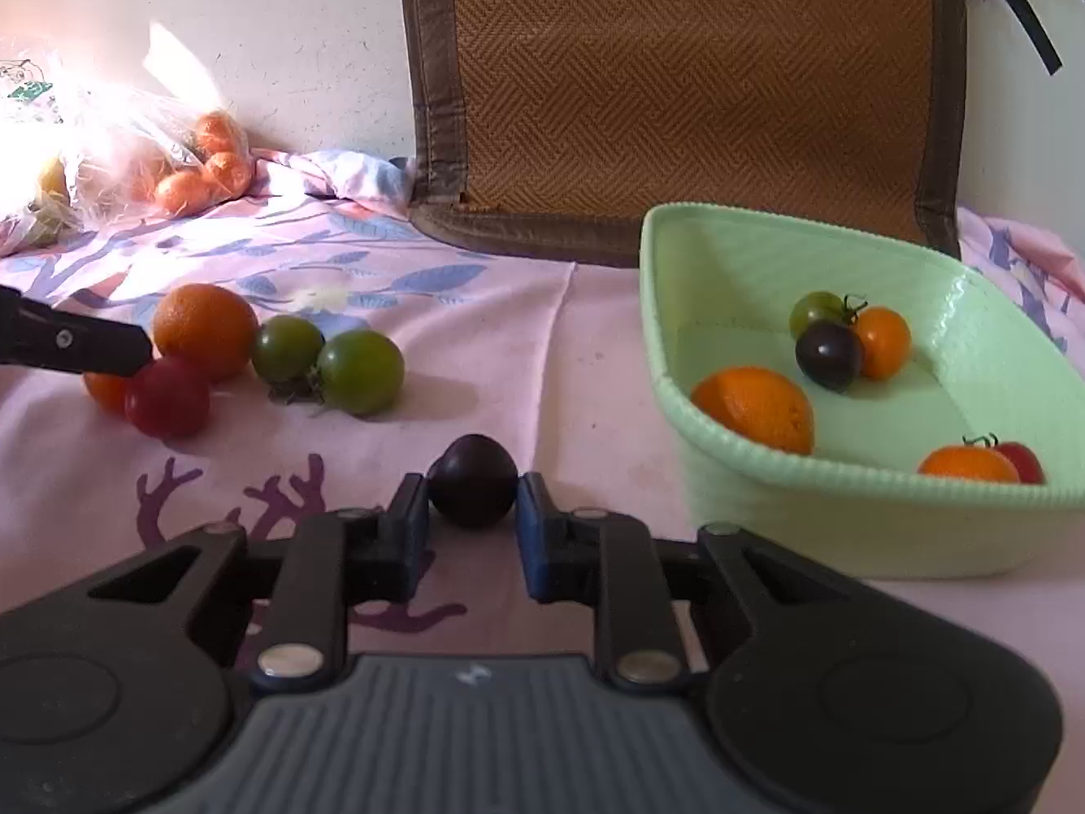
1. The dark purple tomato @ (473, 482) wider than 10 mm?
Yes
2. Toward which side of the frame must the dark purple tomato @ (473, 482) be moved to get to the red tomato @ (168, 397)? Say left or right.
Left
